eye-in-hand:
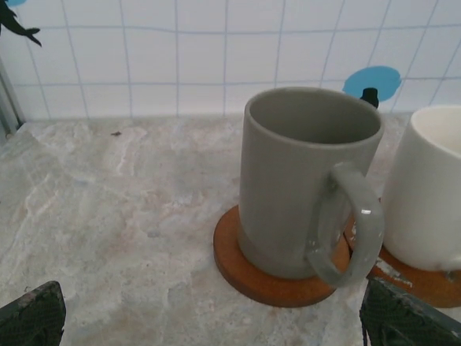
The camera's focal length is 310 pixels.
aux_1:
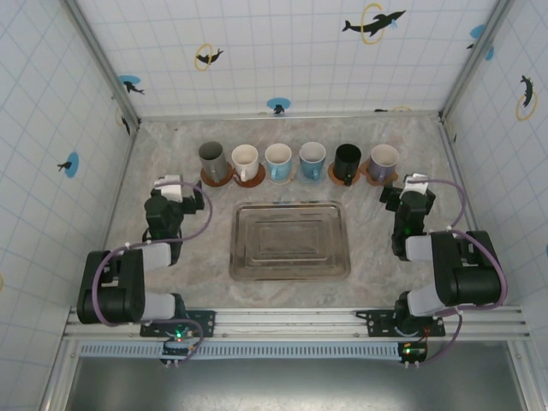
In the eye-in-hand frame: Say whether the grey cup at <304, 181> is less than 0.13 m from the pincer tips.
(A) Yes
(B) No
(A) Yes
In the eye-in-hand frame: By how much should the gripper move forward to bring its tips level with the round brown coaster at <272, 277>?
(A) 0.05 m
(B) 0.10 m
(B) 0.10 m
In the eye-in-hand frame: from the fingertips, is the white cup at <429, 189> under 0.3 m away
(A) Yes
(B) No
(A) Yes
